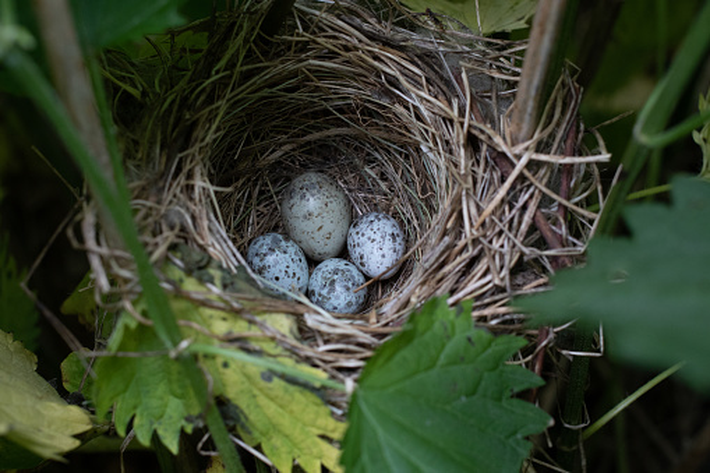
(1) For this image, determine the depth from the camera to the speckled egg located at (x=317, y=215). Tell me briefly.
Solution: Maybe 25.6 centimetres.
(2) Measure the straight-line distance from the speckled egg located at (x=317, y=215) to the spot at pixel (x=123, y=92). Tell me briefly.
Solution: Close to 6.7 centimetres.
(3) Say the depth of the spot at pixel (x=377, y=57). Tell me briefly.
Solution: That's 23.2 centimetres.
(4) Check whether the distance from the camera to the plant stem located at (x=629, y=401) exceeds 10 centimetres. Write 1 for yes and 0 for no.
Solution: 1
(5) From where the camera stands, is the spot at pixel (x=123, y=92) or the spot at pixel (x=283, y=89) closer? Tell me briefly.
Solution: The spot at pixel (x=123, y=92) is in front.
